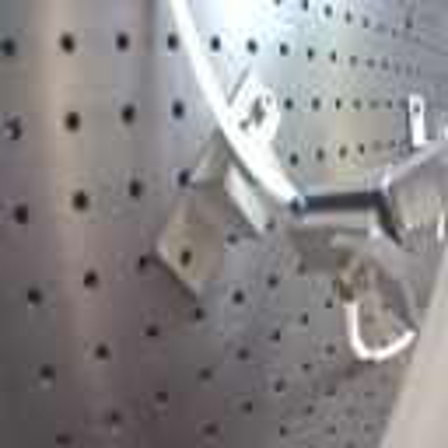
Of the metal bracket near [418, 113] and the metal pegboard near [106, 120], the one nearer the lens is the metal pegboard.
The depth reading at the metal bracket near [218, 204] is 17 centimeters.
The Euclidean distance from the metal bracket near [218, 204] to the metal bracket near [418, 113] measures 25 centimeters.
